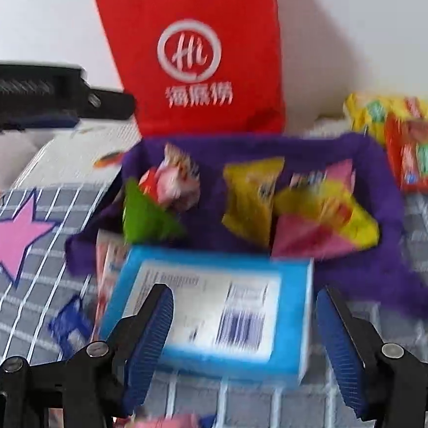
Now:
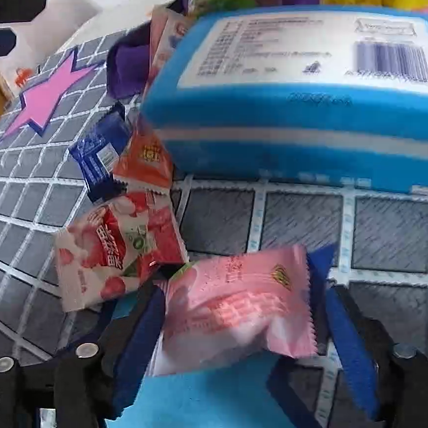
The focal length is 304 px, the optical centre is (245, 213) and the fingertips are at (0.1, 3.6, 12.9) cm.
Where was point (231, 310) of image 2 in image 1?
out of view
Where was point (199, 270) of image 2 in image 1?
[140, 427]
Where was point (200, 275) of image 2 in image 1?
out of view
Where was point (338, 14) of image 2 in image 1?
[221, 271]
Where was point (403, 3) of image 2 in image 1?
[288, 218]
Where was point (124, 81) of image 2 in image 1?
[79, 265]
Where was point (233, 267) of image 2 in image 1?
[157, 427]
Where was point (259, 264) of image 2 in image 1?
[171, 426]
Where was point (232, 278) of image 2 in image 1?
out of view
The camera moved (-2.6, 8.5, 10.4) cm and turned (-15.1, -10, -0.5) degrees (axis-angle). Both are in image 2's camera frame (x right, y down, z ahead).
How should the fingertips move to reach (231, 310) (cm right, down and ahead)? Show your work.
In image 1: out of view, so can't triangulate
Estimated depth: about 10.5 cm
Right of the camera: about -0.5 cm
Down from the camera: about 3.5 cm
From the fingertips = (right, down, depth) - fingertips = (-0.5, 3.5, 10.5) - (0.1, 3.6, 12.9) = (-0.6, -0.1, -2.4) cm
Between the fingers? yes
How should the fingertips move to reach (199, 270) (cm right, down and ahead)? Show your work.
In image 1: (140, 427)
Lens distortion: too large to triangulate
Estimated depth: about 12.0 cm
Right of the camera = (x - centre x) * depth / focal length = (199 - 245) * 12.0 / 304 = -1.8 cm
Down from the camera = (y - centre y) * depth / focal length = (270 - 213) * 12.0 / 304 = 2.2 cm
From the fingertips = (right, down, depth) - fingertips = (-1.8, 2.2, 12.0) - (0.1, 3.6, 12.9) = (-1.9, -1.4, -0.9) cm
Between the fingers? maybe
